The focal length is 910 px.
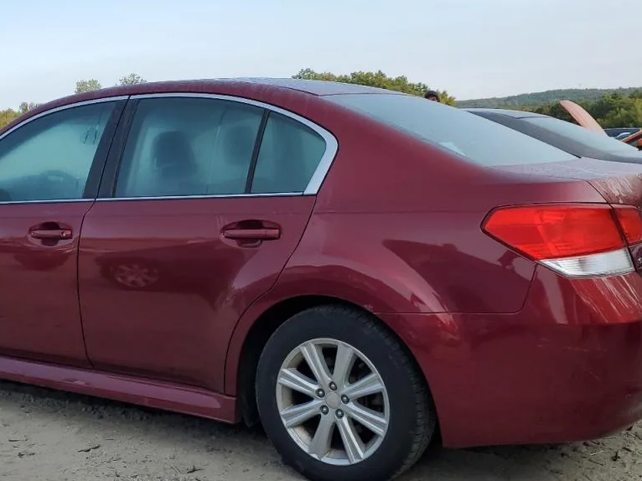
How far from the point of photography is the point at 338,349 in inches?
129

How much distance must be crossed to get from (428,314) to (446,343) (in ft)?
0.37

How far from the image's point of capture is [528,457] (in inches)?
143

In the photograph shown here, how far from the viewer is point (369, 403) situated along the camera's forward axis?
129 inches

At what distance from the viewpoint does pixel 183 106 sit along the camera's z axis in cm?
390

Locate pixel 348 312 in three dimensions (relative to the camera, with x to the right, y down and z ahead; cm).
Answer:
(10, 26, 324)

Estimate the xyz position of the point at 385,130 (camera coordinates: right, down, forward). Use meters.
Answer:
(0.24, -0.40, 3.36)

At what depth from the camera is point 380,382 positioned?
3192mm

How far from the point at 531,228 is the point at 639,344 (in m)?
0.51

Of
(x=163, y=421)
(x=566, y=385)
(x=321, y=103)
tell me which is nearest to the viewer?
(x=566, y=385)

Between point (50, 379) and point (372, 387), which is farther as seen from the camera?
point (50, 379)

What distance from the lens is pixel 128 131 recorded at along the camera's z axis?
13.2ft

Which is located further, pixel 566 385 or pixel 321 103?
pixel 321 103

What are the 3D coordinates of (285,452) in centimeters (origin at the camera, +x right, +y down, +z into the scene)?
(-14, 82, 347)

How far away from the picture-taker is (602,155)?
744cm

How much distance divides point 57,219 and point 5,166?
23.2 inches

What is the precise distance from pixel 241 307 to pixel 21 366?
4.58 feet

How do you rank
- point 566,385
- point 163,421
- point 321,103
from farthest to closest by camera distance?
point 163,421
point 321,103
point 566,385

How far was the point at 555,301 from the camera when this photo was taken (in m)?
2.89

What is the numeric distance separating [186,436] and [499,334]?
1677mm

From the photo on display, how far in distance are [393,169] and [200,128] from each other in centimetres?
98

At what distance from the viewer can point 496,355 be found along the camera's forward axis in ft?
9.78

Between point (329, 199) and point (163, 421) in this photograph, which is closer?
point (329, 199)
